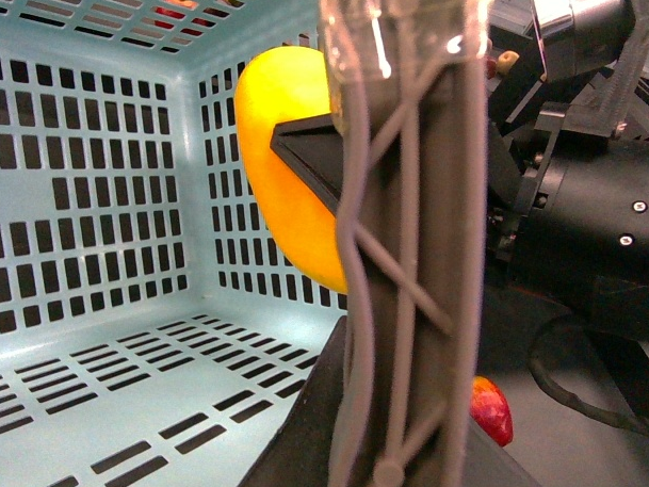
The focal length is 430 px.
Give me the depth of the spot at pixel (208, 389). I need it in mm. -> 230mm.
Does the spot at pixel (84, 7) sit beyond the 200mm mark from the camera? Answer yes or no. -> Yes.
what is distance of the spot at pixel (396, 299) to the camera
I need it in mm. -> 67mm.
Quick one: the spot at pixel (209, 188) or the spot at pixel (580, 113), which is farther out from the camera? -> The spot at pixel (209, 188).
